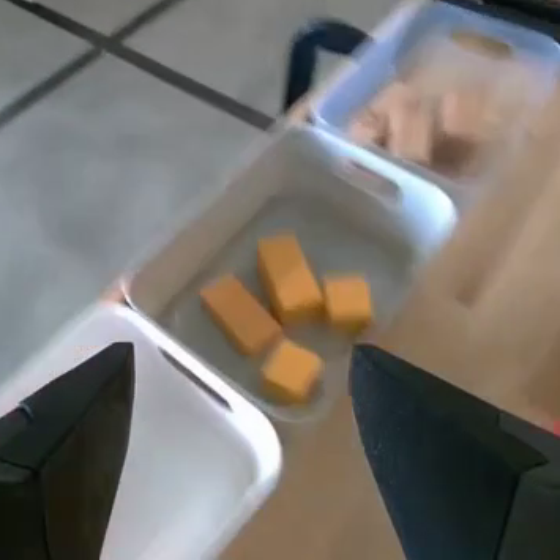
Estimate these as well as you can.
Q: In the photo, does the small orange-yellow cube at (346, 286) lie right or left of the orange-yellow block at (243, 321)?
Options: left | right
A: right
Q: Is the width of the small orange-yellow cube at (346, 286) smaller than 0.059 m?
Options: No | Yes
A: Yes
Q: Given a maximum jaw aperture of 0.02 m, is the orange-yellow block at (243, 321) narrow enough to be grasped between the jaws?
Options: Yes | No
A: No
